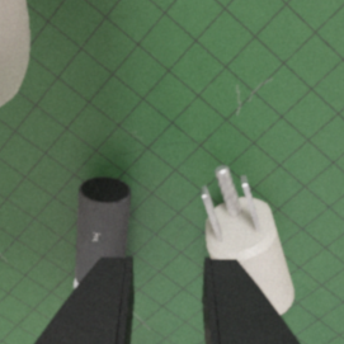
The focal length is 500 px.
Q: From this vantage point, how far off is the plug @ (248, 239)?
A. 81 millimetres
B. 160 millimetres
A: B. 160 millimetres
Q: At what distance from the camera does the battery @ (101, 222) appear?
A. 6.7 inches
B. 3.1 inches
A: A. 6.7 inches
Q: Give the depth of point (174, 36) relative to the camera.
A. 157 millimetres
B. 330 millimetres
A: A. 157 millimetres
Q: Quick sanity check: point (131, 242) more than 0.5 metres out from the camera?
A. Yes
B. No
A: B. No
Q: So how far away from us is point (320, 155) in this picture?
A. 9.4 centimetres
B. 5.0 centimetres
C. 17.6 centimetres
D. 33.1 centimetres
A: C. 17.6 centimetres
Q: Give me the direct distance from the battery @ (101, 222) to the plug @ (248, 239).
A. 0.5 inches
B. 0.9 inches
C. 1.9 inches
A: C. 1.9 inches
